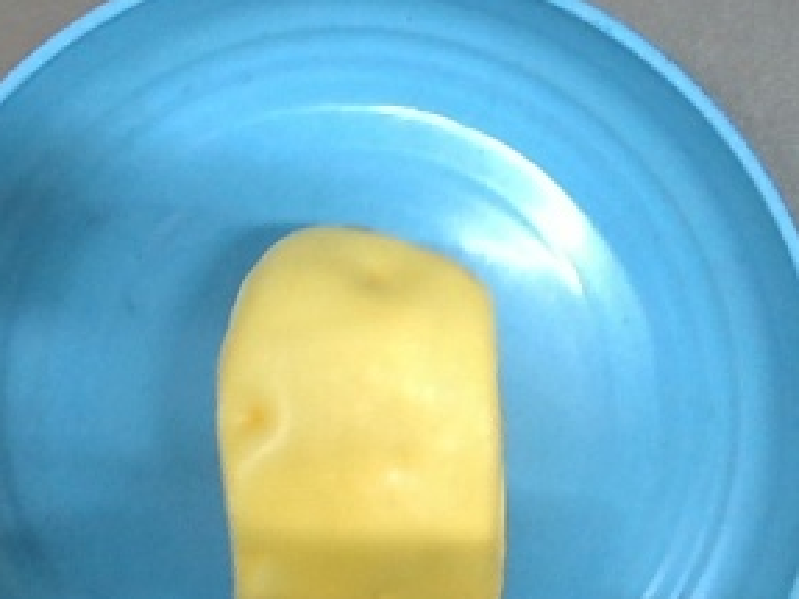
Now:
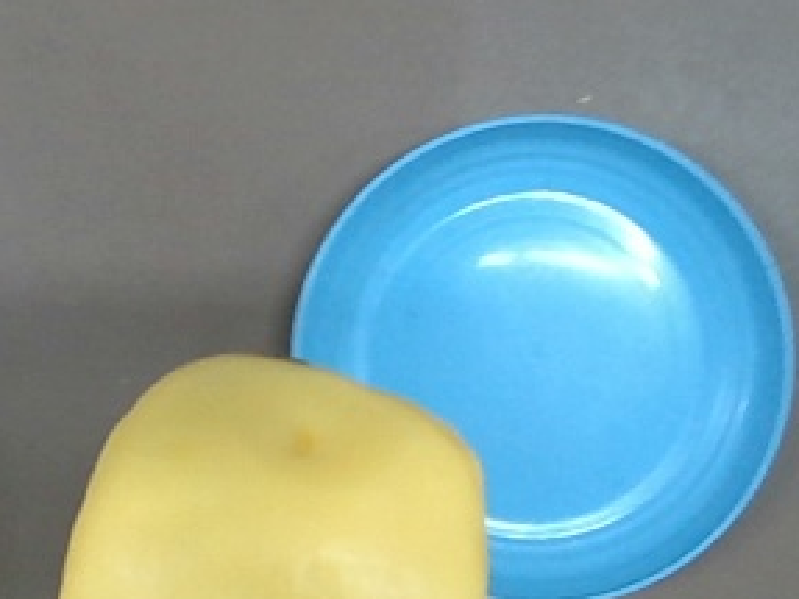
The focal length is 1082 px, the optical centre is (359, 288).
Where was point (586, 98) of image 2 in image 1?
out of view
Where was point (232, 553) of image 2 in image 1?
moved
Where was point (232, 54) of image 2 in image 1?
out of view
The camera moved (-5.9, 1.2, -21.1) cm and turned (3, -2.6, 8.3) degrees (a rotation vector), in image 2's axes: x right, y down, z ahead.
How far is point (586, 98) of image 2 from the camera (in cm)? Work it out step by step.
Match in image 1: out of view, so can't triangulate
Depth by eye ≈ 44.3 cm
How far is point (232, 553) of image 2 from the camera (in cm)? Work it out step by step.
Match in image 1: it moved, so can't triangulate
Depth by eye ≈ 12.1 cm
